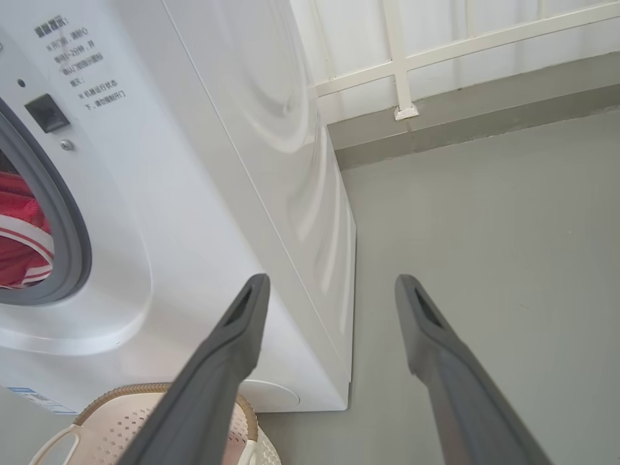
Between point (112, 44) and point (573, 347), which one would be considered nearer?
point (112, 44)

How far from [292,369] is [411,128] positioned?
2.886 feet

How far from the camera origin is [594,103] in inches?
33.93

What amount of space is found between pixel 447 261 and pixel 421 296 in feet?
1.939

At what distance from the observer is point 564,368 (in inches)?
15.90

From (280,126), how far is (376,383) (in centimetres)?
39.6

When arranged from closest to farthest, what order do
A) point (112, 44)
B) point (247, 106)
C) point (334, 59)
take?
1. point (112, 44)
2. point (247, 106)
3. point (334, 59)

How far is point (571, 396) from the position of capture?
374 millimetres

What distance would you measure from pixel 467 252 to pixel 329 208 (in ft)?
1.009

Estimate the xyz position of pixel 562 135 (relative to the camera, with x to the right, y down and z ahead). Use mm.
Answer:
(688, -267, 851)

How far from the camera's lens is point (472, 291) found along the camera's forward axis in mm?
553

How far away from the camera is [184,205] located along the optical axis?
23.7cm

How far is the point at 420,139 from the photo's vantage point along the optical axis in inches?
39.66

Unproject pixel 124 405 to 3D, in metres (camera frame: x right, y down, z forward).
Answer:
(-0.271, 0.252, 0.449)

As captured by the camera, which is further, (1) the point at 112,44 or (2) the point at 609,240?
(2) the point at 609,240

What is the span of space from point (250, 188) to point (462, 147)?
89.3 centimetres

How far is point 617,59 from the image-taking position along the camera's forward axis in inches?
37.40

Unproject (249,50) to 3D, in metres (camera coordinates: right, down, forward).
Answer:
(-0.059, -0.179, 0.329)

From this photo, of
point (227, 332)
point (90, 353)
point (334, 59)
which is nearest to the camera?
point (227, 332)

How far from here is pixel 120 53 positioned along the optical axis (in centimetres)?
18.0

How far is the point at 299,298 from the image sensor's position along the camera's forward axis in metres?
0.337

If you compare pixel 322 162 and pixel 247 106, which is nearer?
pixel 247 106

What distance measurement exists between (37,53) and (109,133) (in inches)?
2.04
